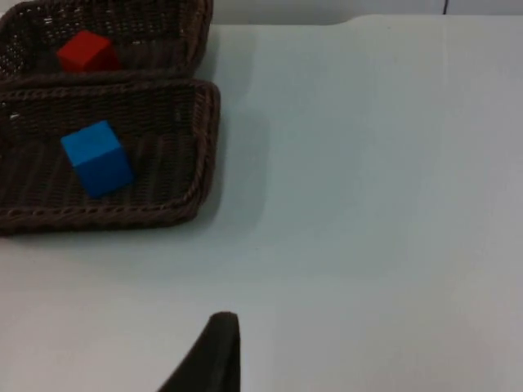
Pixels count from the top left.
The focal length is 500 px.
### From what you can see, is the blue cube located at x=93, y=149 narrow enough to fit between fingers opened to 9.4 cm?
Yep

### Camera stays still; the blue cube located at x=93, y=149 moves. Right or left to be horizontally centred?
right

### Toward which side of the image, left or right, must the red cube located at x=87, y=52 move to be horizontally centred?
right

